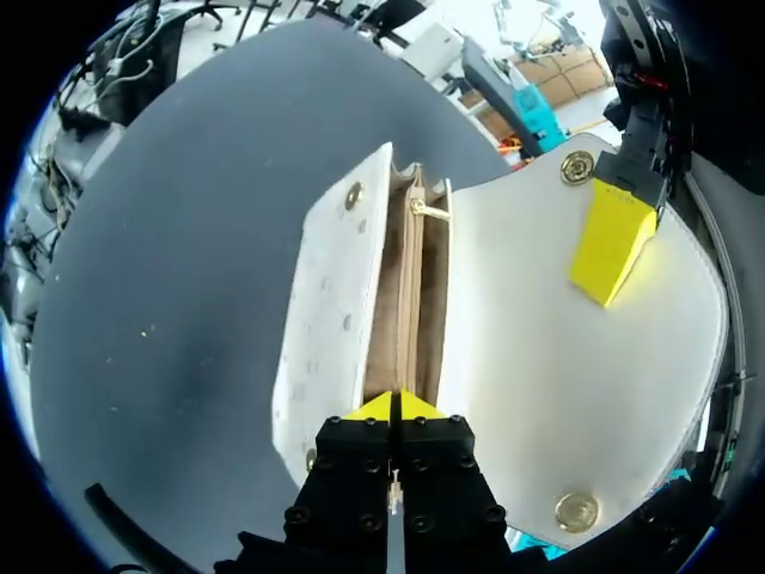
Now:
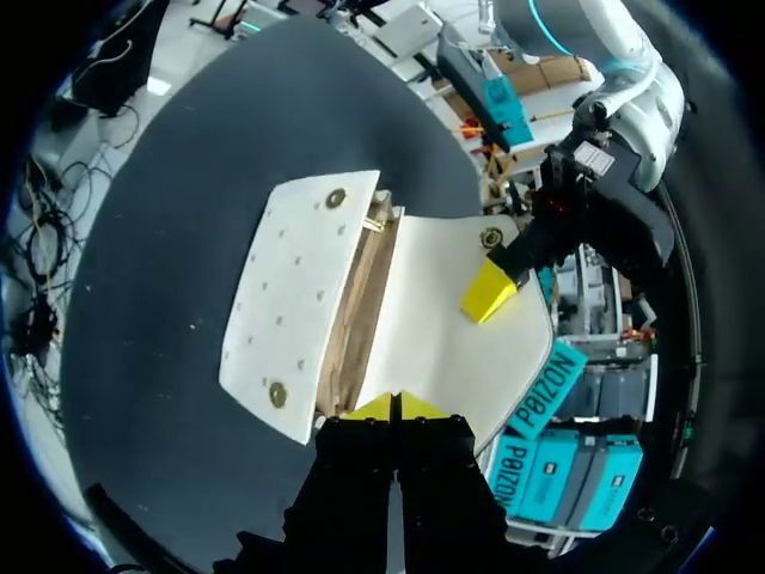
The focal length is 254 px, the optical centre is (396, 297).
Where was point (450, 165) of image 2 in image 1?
[487, 168]
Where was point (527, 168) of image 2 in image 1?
hidden
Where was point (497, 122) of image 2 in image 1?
[532, 131]
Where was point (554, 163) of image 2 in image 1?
moved
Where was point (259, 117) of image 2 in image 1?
[254, 106]
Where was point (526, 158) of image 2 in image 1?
hidden
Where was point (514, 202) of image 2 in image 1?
hidden
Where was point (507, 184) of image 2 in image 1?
hidden
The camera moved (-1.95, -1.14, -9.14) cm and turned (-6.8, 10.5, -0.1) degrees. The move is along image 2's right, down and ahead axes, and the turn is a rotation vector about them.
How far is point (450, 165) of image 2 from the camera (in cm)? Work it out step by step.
Same point in image 1: (487, 168)
Lens distortion: too large to triangulate
Depth ≈ 56.7 cm
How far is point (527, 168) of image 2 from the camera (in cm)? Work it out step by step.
Same point in image 1: hidden, so can't triangulate
Depth ≈ 286.8 cm
